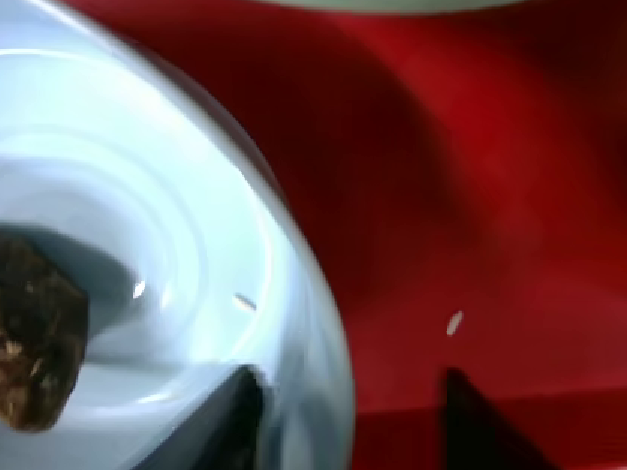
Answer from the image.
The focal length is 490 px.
**So is the light-blue bowl @ (53, 172) left of the fingers, or right of them?**
Left

**What's the approach distance from the fingertips to the light-blue bowl @ (53, 172) (centimetres)?**
Roughly 2.5 centimeters

**Should you shift left or right to be lined up with the red tray @ (517, 172)?**
Right

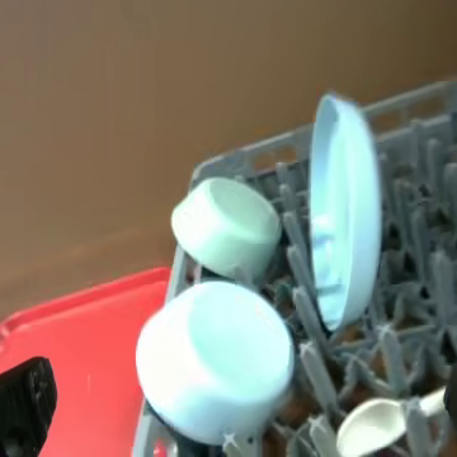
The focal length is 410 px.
**So is the spoon @ (380, 425) left of the fingers, or right of them?**
Right

**What's the approach distance from the fingertips to the spoon @ (380, 425) (centimetres)?**
Roughly 11.5 centimeters

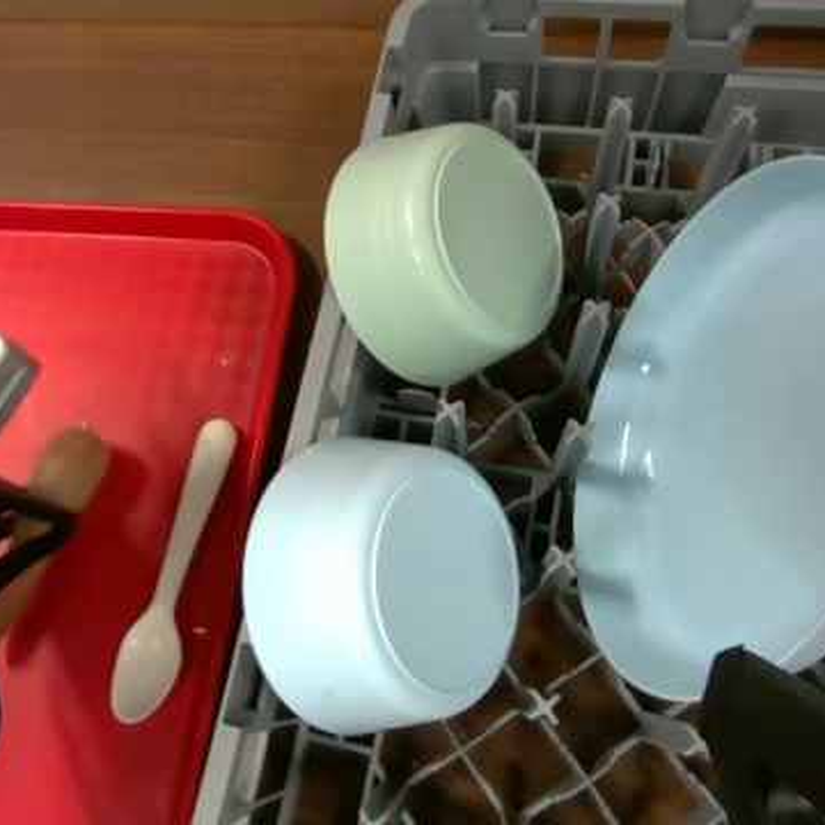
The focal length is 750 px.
**So is the round pale-blue plate @ (771, 390) left of the fingers, or right of them?**
Right

**What's the approach distance from the fingertips to the round pale-blue plate @ (771, 390) (centimetres)?**
Roughly 18.0 centimeters

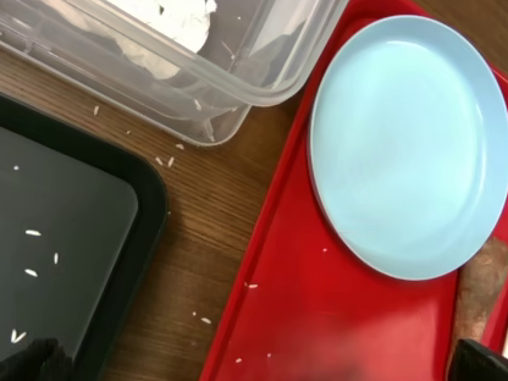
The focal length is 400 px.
**So is the red tray @ (283, 304) left of the fingers, or right of them?**
Right

**What's the approach distance from the fingertips to the black tray @ (53, 206) (centimetres)?**
Roughly 12.0 centimeters

